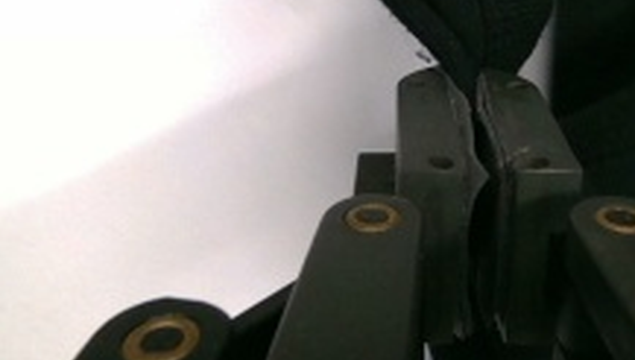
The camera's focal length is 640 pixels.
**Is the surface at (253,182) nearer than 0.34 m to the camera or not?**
Yes

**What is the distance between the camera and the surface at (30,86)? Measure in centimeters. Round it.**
17 cm from the camera.

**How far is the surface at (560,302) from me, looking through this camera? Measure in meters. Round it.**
That's 0.08 m.

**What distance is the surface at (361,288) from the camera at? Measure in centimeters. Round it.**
The depth is 7 cm.

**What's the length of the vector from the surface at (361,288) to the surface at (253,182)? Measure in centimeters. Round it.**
roughly 10 cm

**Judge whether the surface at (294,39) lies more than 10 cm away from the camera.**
Yes

